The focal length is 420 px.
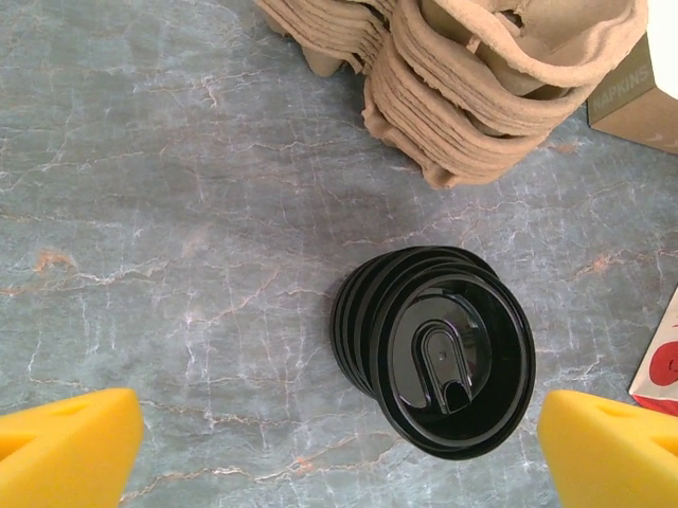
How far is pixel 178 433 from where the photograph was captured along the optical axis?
8.84 inches

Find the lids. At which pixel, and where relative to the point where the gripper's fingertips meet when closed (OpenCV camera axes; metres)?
[440,355], offset (0.053, 0.016, 0.118)

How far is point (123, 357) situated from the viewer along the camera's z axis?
0.740 feet

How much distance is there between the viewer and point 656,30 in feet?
1.07

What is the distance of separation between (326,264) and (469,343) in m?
0.10

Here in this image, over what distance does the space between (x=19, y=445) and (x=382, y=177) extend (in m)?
0.25

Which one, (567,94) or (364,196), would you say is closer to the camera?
(567,94)

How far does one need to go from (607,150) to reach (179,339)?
1.225 ft

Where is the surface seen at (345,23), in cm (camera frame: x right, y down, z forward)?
(0.7, -12.6, 22.5)

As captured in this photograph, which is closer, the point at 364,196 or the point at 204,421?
the point at 204,421

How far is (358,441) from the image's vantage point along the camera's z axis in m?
0.25

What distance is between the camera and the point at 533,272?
309 mm

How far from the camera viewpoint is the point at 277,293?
255mm

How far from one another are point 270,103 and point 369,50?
79 mm

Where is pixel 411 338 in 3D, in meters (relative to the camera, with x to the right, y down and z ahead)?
(0.039, 0.042, 0.210)

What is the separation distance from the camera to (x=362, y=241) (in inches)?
10.94

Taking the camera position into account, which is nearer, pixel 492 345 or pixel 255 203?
pixel 492 345

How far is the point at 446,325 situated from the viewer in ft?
0.71
